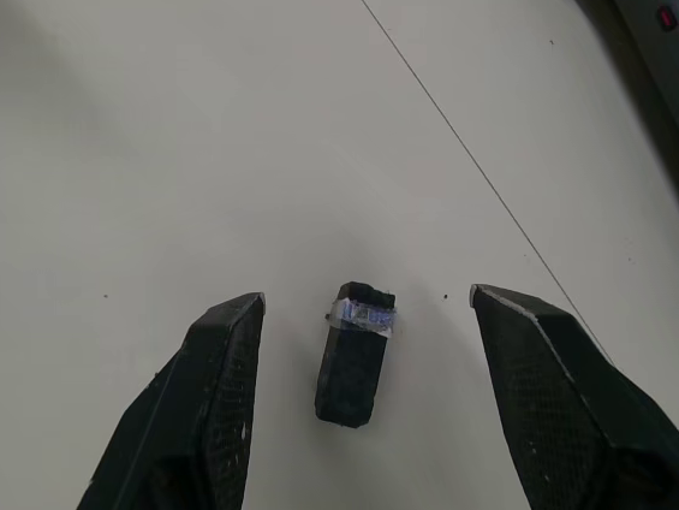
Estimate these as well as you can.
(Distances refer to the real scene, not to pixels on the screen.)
<question>How far is the spot at x=353, y=33 away from the spot at x=349, y=243?</question>
<answer>~3.5 inches</answer>
<question>How far from the camera would you say the spot at x=349, y=243 is?</question>
<answer>I'd estimate 6.4 inches.</answer>
<question>Between the spot at x=70, y=94 and the spot at x=554, y=351, which is at greater depth?</question>
<answer>The farther one is the spot at x=70, y=94.</answer>
